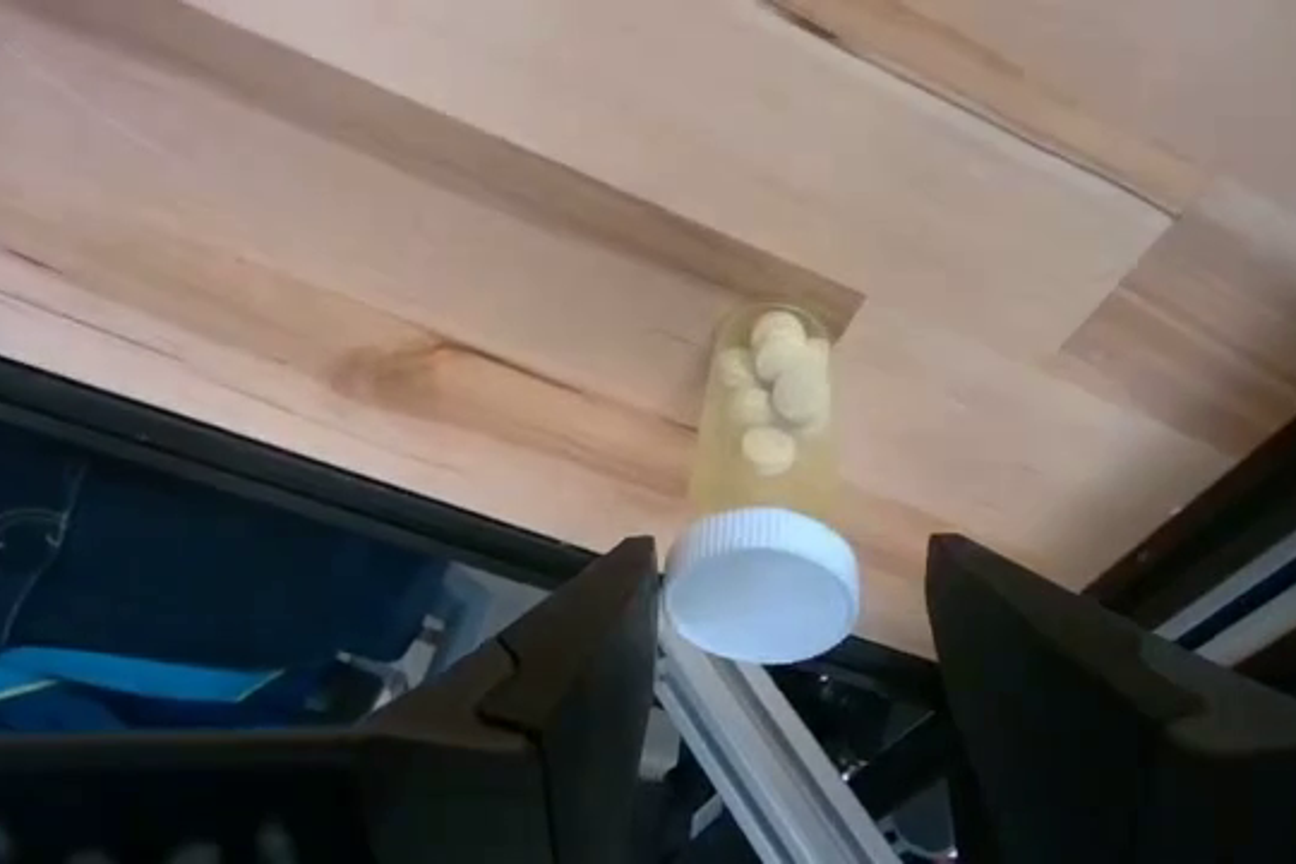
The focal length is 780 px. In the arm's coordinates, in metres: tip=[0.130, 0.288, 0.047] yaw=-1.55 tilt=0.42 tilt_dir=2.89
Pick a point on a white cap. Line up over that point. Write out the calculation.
White cap: pixel (764, 596)
Going straight down, the gripper lands at: (805, 566)
Error right in the image ≈ -0.005 m
Error up in the image ≈ 0.003 m
Image right, in the arm's axes = (cos(yaw), sin(yaw)) = (cos(-1.55), sin(-1.55)) = (0.021, -1.000)
Image up, in the arm's axes = (-sin(yaw), cos(yaw)) = (1.000, 0.021)
Move = error right × image right + error up × image up = -0.005 × (0.021, -1.000) + 0.003 × (1.000, 0.021) = (0.003, 0.005) m
Target = tip + move = (0.130, 0.288) + (0.003, 0.005) = (0.133, 0.293) m
Length of the move = √(0.003² + 0.005²) = 0.006 m
Lined up already (within 0.02 m)? 0.006 < 0.02, so yes
